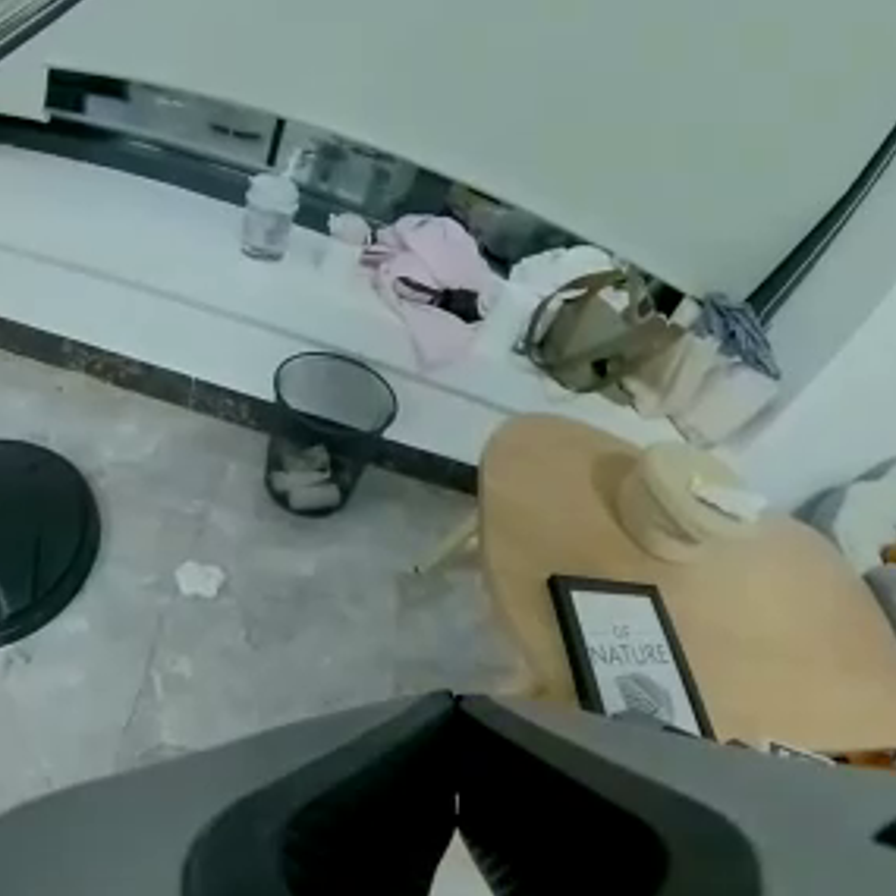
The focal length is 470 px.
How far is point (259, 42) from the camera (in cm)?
64.0
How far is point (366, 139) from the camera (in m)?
0.795
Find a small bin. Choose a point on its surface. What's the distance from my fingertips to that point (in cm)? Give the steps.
Where the fingertips would meet: at (475, 685), depth ≈ 11.0 cm
Small bin: at (334, 410), depth ≈ 94.8 cm
Forward = object depth - fingertip depth = 94.8 - 11.0 = 83.8 cm
Right of the fingertips ≈ -22.8 cm
Down from the fingertips ≈ -17.0 cm
Total distance = sqrt(forward^2 + right^2 + down^2) = sqrt(83.8^2 + (-22.8)^2 + (-17.0)^2) = 88.5 cm
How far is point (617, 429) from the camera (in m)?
1.008
